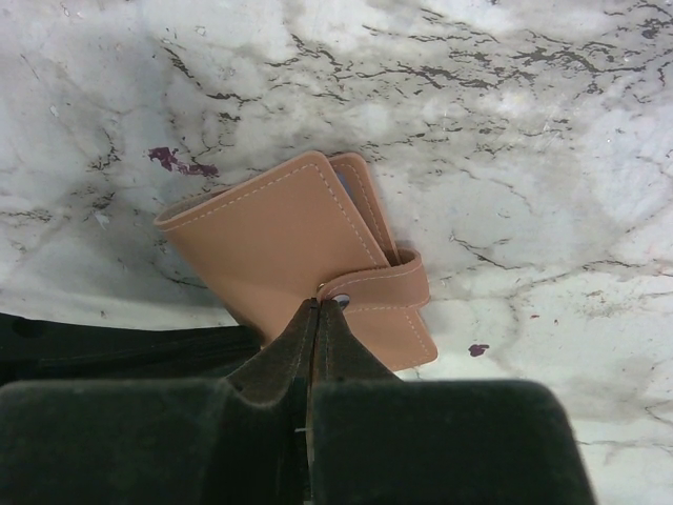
Measured from the camera, the spot at (189, 77) is 0.127 m away.
The spot at (574, 96) and the spot at (179, 60) are 0.116 m apart.
The spot at (179, 60) lies at roughly 0.124 m from the camera.
When the spot at (557, 351) and the spot at (564, 89) are compared by distance to the camera, the closer is the spot at (564, 89).
The vector from the spot at (557, 351) to the spot at (564, 89) has a length of 0.115 m.
The depth at the spot at (574, 96) is 0.115 m.
The distance from the camera to the spot at (564, 56) comes out to 0.109 m.
Measured from the camera, the spot at (362, 27) is 0.112 m away.
